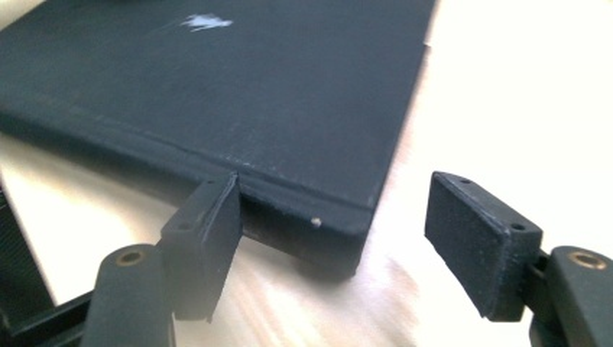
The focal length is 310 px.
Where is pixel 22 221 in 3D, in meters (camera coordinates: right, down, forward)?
(-0.140, 0.024, 0.155)

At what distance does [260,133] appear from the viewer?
0.349ft

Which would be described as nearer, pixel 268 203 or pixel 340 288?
pixel 268 203

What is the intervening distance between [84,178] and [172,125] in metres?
0.058

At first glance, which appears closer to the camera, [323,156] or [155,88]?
[323,156]

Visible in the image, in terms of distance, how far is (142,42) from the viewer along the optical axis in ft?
0.535

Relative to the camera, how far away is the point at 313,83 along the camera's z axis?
132 millimetres

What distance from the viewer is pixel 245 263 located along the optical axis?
14.0cm

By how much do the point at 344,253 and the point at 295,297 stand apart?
5.7 cm

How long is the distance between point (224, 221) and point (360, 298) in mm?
81

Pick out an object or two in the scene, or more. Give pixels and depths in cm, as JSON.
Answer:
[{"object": "book", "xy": [289, 93], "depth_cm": 12.6}]

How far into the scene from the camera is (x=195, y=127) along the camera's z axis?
0.358 feet

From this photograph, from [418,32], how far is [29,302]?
22.0cm

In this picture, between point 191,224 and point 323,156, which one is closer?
point 191,224

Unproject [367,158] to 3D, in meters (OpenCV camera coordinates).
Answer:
(0.020, -0.005, 0.098)

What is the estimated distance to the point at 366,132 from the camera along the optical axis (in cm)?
10.7

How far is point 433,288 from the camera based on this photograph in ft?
0.430

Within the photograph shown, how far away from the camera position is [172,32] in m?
0.167
